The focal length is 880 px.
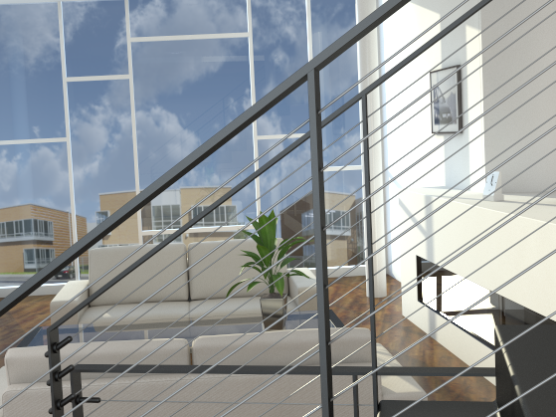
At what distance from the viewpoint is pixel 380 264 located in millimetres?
6549

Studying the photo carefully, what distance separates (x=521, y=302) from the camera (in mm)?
3887

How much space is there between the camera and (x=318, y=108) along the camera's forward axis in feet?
3.31

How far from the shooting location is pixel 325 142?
7.50 m

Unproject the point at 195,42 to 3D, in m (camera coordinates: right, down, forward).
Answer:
(-0.69, -1.38, 7.30)

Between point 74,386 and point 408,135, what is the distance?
4.90 meters

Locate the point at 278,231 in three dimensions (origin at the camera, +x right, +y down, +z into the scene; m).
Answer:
(0.00, 0.19, 7.51)

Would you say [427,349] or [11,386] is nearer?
[11,386]

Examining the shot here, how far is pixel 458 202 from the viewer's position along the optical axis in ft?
15.3

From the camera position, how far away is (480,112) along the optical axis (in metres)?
5.13

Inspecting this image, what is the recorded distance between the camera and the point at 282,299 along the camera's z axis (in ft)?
14.2

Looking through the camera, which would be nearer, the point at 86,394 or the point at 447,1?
the point at 86,394

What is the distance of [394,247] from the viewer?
24.0ft

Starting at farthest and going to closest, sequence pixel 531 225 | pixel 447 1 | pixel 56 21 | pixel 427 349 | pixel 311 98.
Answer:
pixel 56 21 > pixel 447 1 > pixel 427 349 > pixel 531 225 > pixel 311 98

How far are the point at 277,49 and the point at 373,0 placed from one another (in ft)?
4.00

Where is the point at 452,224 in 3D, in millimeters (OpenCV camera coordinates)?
(928, 85, 4777)

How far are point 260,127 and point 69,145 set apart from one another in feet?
5.24

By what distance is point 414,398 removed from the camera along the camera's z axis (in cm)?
304

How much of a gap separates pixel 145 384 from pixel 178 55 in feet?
15.6

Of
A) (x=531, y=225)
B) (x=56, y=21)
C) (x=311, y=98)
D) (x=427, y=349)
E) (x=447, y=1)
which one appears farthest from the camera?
(x=56, y=21)

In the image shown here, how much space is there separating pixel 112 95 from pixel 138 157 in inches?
22.1

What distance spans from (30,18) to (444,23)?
3.42 metres

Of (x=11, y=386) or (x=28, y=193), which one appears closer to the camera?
(x=11, y=386)
